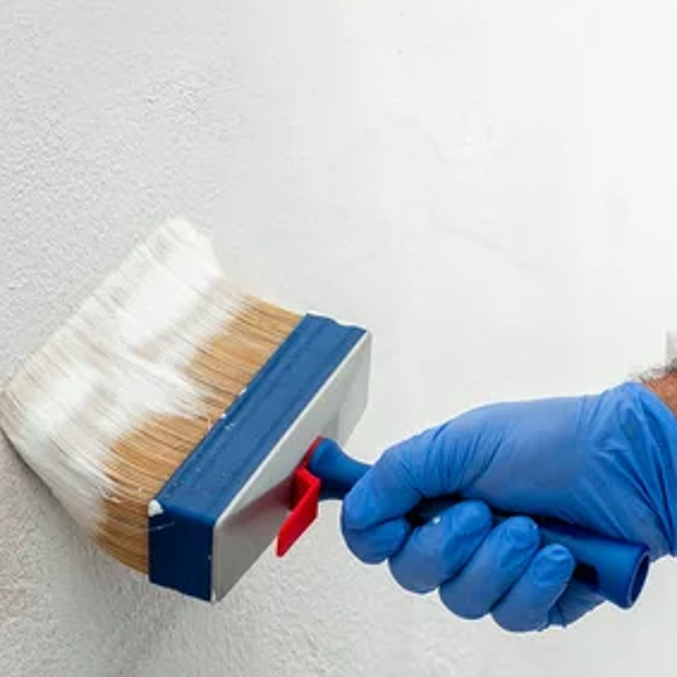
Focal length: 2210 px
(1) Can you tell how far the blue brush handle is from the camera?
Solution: ~83.8 centimetres
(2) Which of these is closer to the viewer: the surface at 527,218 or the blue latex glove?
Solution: The blue latex glove
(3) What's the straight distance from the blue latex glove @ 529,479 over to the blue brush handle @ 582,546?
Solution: ~3.3 centimetres
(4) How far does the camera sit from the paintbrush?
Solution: ~80.0 centimetres
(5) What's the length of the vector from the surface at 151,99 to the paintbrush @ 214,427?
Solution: ~12.4 centimetres
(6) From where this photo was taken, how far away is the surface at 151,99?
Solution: ~81.6 centimetres
